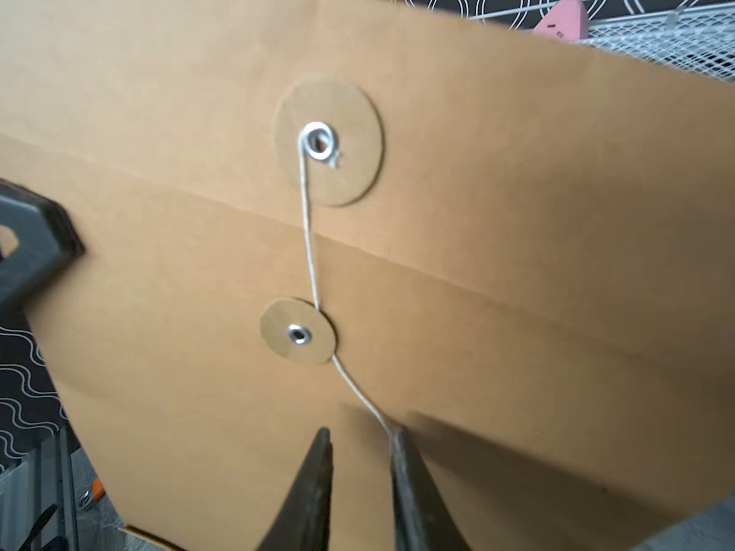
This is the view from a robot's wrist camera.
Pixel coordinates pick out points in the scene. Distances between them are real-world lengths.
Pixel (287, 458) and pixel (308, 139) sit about 0.119 m from each other.
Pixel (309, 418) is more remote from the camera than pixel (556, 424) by 0.032 m.
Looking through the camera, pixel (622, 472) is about 0.084 m away.
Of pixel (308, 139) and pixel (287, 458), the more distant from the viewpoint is pixel (287, 458).
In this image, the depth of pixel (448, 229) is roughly 0.065 m.
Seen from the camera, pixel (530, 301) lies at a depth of 0.066 m.
